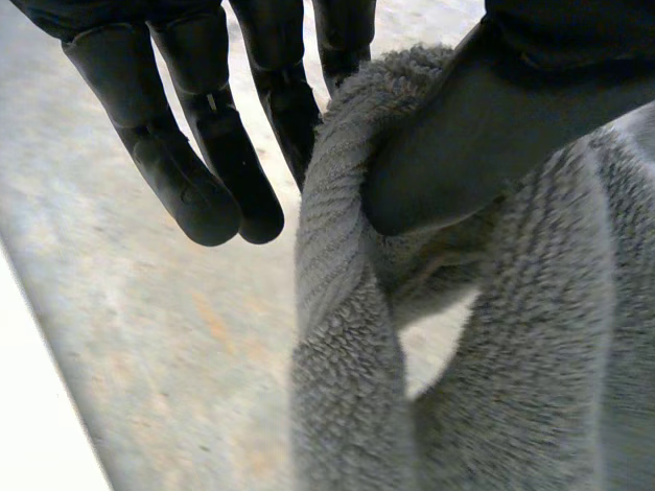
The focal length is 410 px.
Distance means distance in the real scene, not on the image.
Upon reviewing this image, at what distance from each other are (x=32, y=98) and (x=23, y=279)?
32.2cm

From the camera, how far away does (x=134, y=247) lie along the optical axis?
0.606m

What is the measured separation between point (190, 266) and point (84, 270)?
16.3cm

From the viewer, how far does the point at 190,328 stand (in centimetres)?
56.7

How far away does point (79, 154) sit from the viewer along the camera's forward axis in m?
0.659

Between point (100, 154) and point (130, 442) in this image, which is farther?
point (100, 154)

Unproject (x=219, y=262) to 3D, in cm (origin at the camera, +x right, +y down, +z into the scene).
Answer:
(-15.5, 2.5, 58.9)

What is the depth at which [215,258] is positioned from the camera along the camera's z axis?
591mm

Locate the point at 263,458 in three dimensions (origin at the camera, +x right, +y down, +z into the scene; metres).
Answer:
(-0.081, 0.270, 0.515)

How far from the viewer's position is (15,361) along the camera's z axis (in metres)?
0.563

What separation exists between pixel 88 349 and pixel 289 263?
306 millimetres

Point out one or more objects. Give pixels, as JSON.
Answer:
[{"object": "towel", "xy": [514, 358]}]

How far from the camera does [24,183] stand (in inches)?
25.66

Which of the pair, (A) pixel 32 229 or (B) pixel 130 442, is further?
(A) pixel 32 229

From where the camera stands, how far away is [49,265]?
0.608 metres

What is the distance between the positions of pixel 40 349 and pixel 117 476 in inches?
8.21

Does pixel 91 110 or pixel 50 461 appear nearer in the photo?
pixel 50 461

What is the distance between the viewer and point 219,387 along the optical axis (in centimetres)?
54.4
